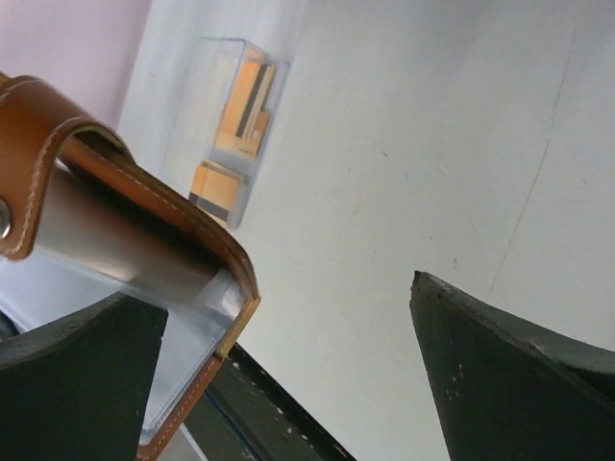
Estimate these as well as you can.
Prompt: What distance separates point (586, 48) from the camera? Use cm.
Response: 26.4

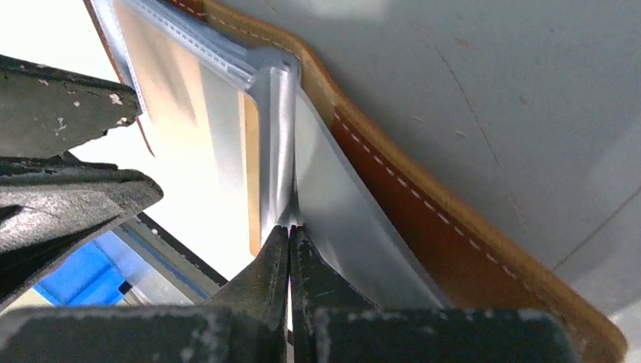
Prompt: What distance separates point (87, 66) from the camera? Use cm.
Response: 17.6

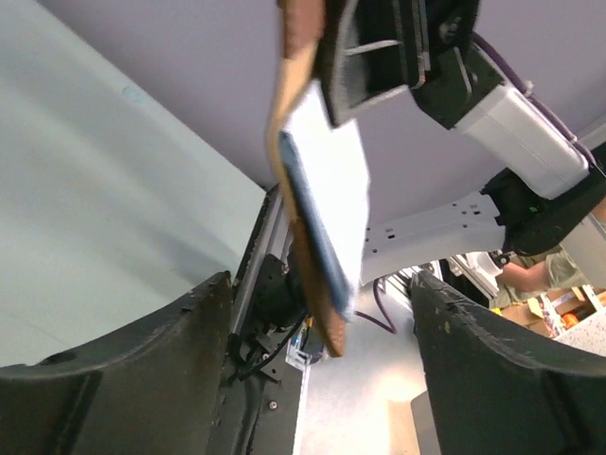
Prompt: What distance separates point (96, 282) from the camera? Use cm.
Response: 42.8

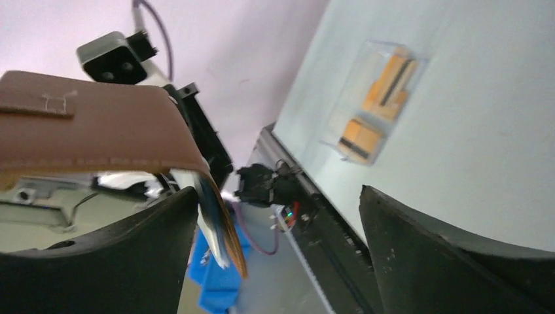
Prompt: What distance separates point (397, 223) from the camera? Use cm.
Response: 10.2

